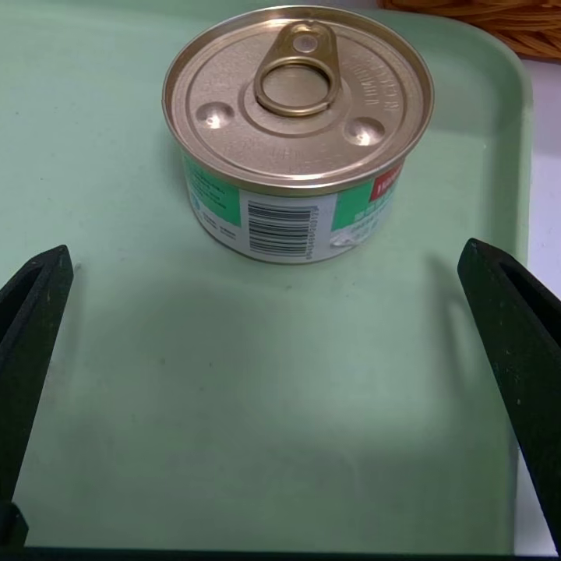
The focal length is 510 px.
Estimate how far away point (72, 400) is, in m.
0.13
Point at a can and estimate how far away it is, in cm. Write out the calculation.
Position in the image: (299, 84)
Edges: (184, 166), (432, 92)
Size in pixels = sqrt((432 - 184)**2 + (166 - 92)**2) = 259 px
True size ~ 6.1 cm
Depth = focal length * true size / size in pixels = 510 * 6.1 / 259 = 12.0 cm
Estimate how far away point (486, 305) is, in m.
0.12
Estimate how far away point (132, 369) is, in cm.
13.6
